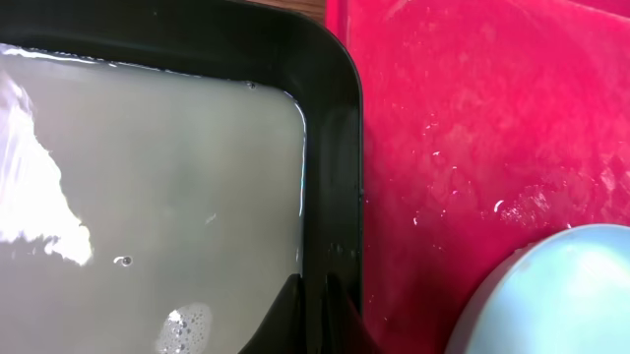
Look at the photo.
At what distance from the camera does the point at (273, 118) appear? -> 0.126 meters
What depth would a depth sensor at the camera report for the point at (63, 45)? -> 0.106 meters
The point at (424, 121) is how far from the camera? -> 0.154 meters
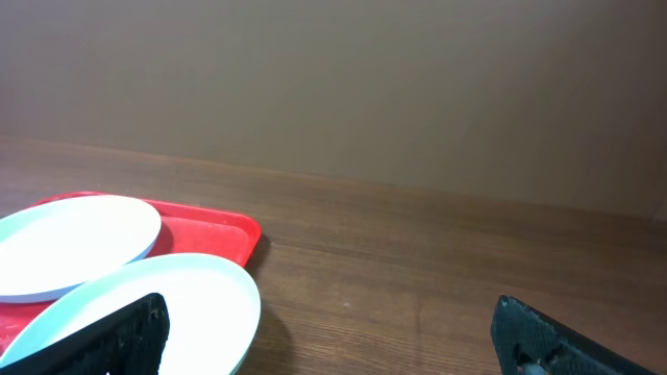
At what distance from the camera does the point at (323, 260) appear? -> 0.406 meters
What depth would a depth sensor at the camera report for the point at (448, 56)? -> 0.514 meters
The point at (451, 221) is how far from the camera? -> 0.517 meters
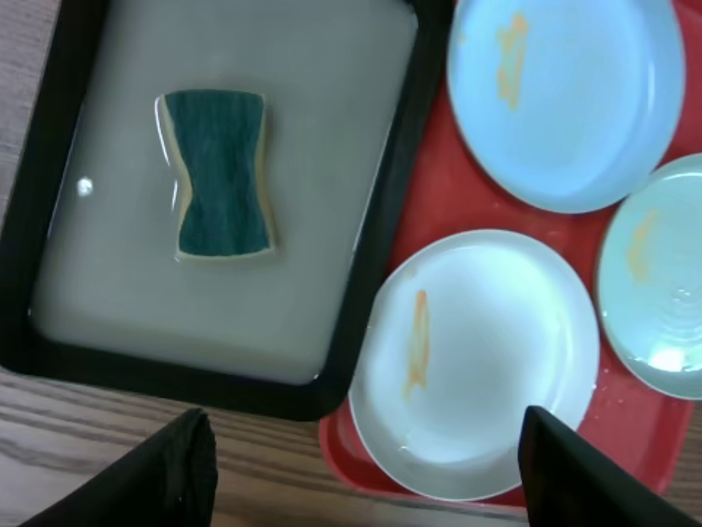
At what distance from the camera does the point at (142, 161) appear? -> 0.271 meters
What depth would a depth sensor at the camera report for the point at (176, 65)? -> 0.270 meters
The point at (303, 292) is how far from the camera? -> 0.299 meters
